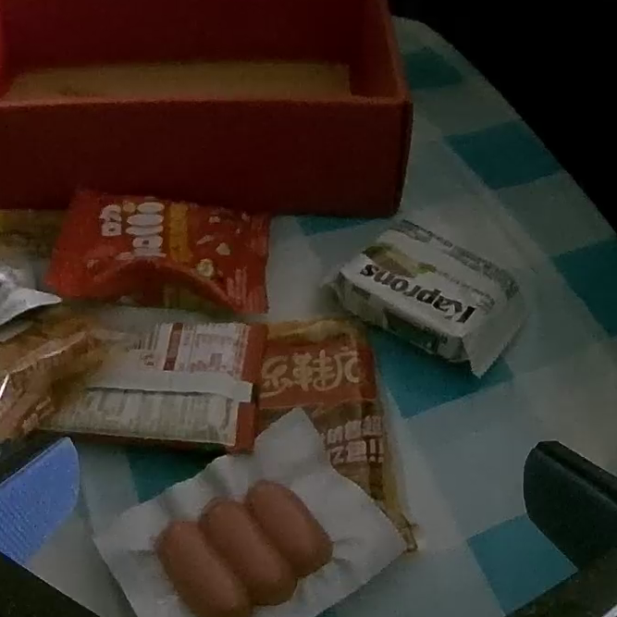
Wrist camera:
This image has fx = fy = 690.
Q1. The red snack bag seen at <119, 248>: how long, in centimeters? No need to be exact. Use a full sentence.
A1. Measured end to end, the red snack bag seen at <119, 248> is approximately 10 centimeters.

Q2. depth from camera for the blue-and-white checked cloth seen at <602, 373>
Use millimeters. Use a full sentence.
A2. The blue-and-white checked cloth seen at <602, 373> appears at a camera distance of 288 millimeters.

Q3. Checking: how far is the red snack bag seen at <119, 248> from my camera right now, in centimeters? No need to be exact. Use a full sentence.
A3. Looking through the camera, the red snack bag seen at <119, 248> is about 32 centimeters away.

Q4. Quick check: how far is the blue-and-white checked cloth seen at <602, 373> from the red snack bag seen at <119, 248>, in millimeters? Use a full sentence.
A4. Between the blue-and-white checked cloth seen at <602, 373> and the red snack bag seen at <119, 248>, the distance is 229 millimeters.

